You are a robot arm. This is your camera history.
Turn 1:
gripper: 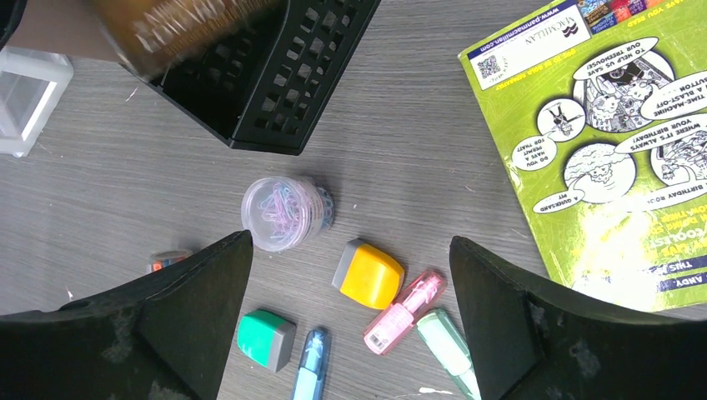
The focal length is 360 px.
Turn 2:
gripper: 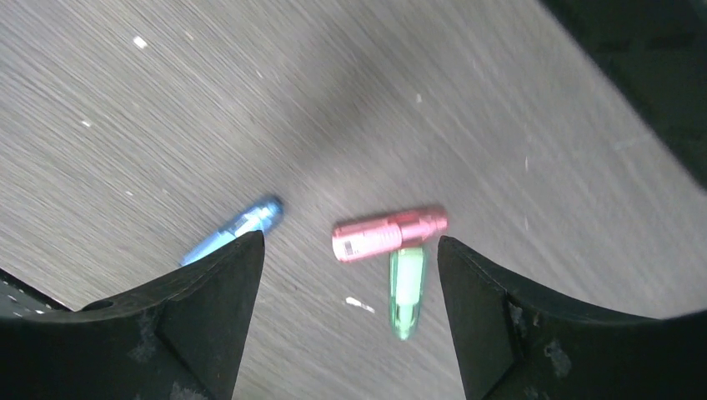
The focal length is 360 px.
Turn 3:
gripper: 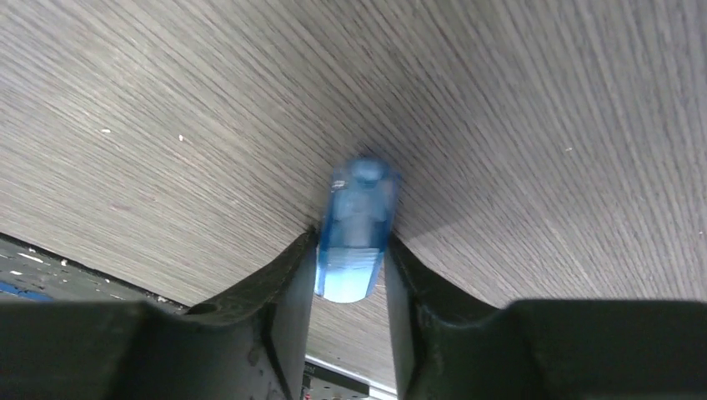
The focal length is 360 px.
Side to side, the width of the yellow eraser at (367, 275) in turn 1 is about 54mm.
